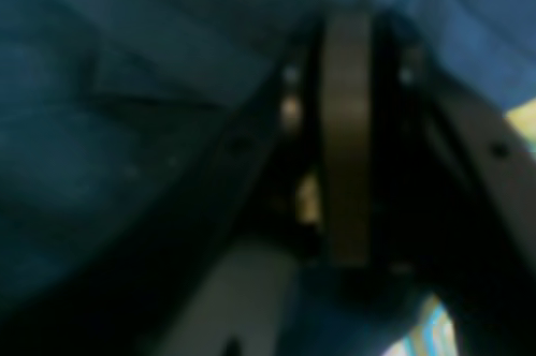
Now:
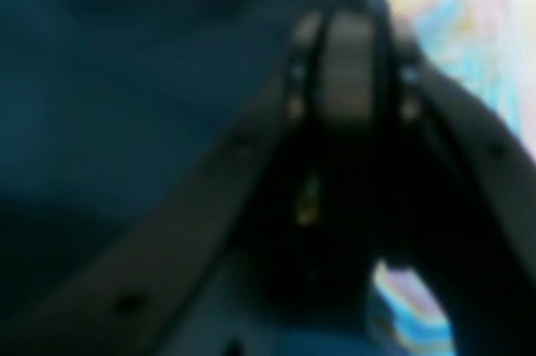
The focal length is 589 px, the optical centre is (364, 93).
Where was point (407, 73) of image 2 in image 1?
on the gripper
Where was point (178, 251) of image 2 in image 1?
on the gripper
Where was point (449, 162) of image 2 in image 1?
on the gripper
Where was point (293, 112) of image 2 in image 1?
on the gripper
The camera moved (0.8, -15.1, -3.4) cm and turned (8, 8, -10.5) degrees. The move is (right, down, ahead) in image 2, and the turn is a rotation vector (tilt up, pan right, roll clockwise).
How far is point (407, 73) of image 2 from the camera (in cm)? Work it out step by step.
Same point in image 1: it moves with the camera, so can't triangulate
Estimated depth ≈ 9.9 cm
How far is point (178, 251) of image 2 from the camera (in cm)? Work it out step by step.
Same point in image 1: it moves with the camera, so can't triangulate
Estimated depth ≈ 6.4 cm
